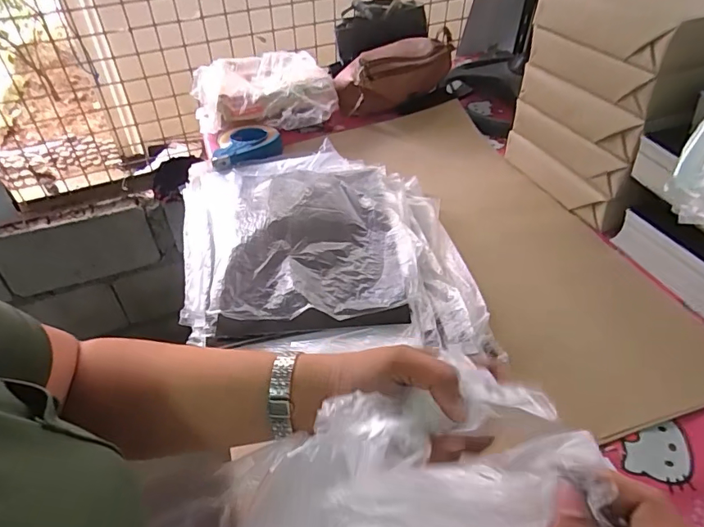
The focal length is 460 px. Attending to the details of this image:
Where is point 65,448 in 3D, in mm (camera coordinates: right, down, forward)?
(-150, 96, 230)

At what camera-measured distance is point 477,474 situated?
244 millimetres

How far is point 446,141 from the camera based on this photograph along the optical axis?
0.996 m

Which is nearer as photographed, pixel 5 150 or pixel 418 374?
pixel 418 374

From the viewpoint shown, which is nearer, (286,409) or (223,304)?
(286,409)

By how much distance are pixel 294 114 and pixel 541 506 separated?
89.7 centimetres

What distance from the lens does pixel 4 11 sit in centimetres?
89.3

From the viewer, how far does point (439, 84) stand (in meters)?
1.085

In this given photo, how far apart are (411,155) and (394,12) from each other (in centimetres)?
44.7

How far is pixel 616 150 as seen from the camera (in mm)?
703

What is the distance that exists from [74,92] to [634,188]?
1.142m

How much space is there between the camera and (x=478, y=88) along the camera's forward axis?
1.131 m

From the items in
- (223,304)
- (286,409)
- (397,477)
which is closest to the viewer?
(397,477)

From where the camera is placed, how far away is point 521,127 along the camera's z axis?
0.887 m

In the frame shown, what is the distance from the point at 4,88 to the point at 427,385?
1148mm

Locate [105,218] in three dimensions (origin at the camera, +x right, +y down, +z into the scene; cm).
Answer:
(-65.4, -12.0, 117.3)

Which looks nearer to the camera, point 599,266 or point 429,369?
point 429,369

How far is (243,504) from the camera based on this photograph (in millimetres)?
308

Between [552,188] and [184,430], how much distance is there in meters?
0.737

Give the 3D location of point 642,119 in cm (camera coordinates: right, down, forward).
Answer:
(39.2, -19.6, 65.5)

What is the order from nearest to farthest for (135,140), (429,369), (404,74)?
(429,369)
(404,74)
(135,140)

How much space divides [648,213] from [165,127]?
3.471 ft

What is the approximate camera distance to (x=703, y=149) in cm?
56.2
